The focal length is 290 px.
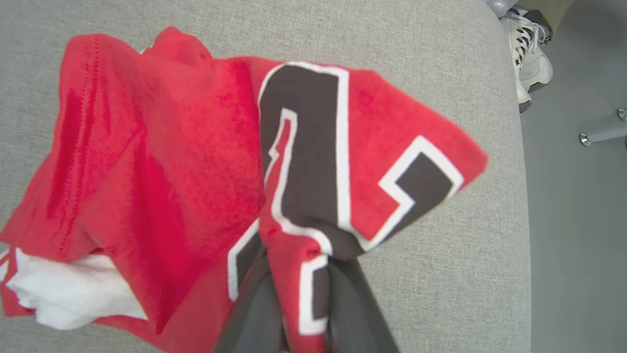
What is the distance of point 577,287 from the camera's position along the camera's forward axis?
2.881 feet

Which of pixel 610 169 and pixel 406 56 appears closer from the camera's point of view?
pixel 406 56

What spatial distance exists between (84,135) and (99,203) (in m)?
0.036

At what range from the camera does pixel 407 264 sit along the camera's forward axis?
0.222 metres

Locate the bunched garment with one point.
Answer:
(164,167)

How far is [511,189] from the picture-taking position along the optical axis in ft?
0.872

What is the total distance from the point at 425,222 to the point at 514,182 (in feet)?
0.340

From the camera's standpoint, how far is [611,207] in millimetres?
970

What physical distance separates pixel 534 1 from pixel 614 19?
1015 millimetres

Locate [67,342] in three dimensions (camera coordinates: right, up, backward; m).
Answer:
(-0.138, -0.094, -0.148)

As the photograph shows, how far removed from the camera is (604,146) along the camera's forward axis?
1.031 m

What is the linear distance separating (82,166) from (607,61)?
5.370 feet

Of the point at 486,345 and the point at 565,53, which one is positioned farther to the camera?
the point at 565,53

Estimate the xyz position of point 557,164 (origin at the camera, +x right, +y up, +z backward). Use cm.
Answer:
(77.5, 3.7, -95.9)

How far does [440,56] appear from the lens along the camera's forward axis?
274 mm

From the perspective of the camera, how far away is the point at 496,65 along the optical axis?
0.304 m

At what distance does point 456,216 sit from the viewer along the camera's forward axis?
241 mm
